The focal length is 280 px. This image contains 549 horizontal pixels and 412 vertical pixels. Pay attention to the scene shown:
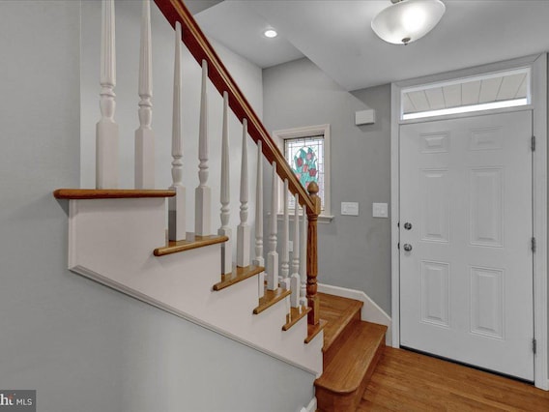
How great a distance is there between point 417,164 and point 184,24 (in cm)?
223

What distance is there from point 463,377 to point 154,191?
2.67 metres

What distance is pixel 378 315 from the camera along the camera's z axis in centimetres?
265

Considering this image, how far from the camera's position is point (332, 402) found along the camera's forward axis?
1.74 m

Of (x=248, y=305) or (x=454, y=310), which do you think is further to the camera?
(x=454, y=310)

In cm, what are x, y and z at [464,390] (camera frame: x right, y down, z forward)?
(140, 136, 201)

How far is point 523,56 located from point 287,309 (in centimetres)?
252

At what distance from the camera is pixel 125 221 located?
2.45ft

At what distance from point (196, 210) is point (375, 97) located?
2.30 meters

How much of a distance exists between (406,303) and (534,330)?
89cm

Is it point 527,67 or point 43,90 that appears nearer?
point 43,90

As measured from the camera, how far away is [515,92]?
2.22 meters

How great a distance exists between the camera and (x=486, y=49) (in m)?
1.93

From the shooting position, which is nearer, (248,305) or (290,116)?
(248,305)

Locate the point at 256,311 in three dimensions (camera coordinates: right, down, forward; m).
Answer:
(-0.08, 0.48, 1.25)

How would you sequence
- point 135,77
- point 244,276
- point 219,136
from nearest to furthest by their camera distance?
point 244,276 → point 135,77 → point 219,136

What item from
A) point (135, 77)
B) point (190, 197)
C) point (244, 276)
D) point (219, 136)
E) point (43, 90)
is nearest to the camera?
point (43, 90)

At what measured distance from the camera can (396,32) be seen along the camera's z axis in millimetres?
1457

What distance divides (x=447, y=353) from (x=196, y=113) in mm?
3007

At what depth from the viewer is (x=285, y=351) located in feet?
4.82

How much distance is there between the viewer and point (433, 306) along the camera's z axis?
2.42 m

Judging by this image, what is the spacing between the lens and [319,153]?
120 inches

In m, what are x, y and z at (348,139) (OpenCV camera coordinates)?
(0.76, -0.68, 2.80)
